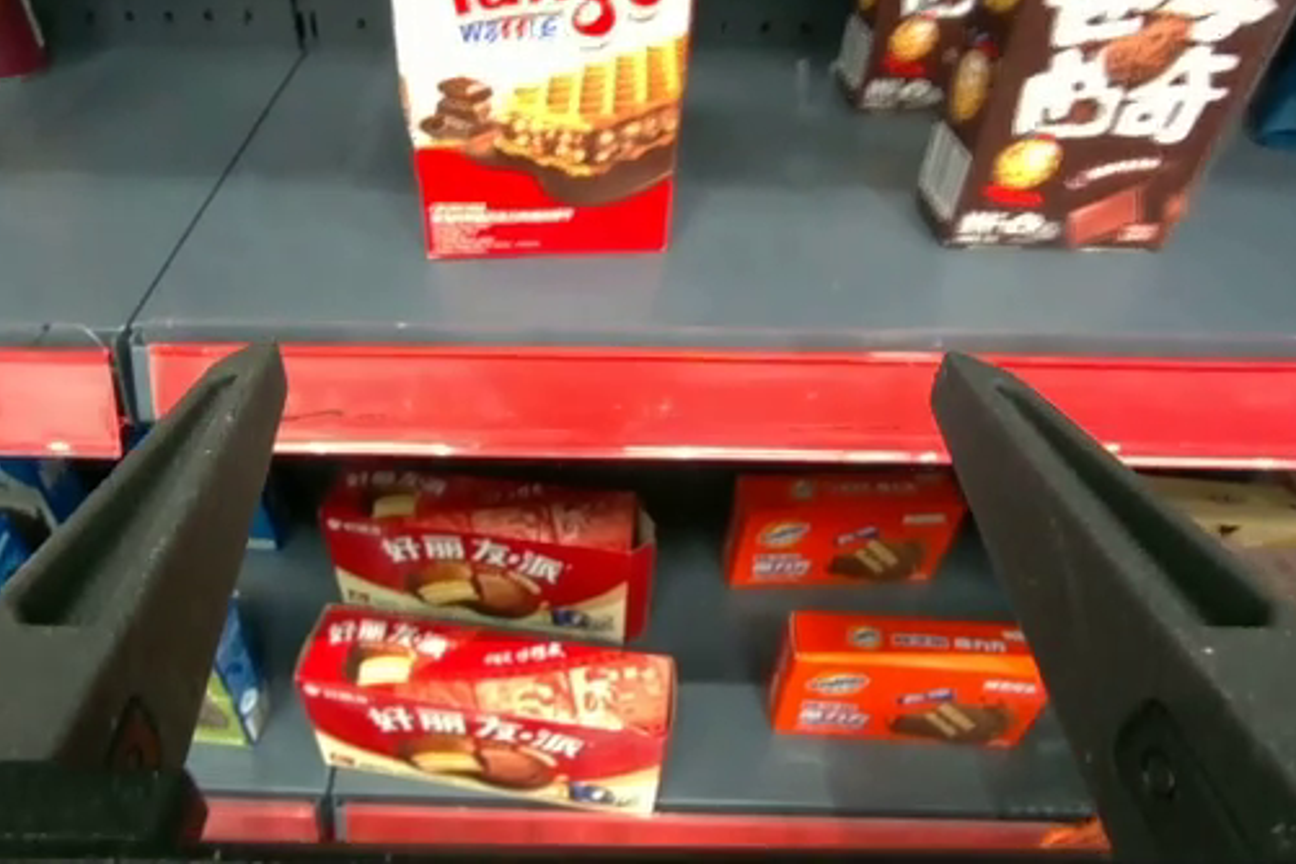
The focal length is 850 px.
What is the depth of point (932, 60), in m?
0.399
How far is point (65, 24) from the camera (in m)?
0.501
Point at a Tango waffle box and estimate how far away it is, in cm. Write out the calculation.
Pixel: (469, 707)
Edges: (295, 680), (665, 738)
Span in pixels = sqrt((665 - 295)^2 + (738 - 680)^2) = 375 px
Actual span ≈ 22.4 cm
Depth = focal length * actual span / span in pixels = 850 * 22.4 / 375 = 50.8 cm
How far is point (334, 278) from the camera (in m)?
0.314
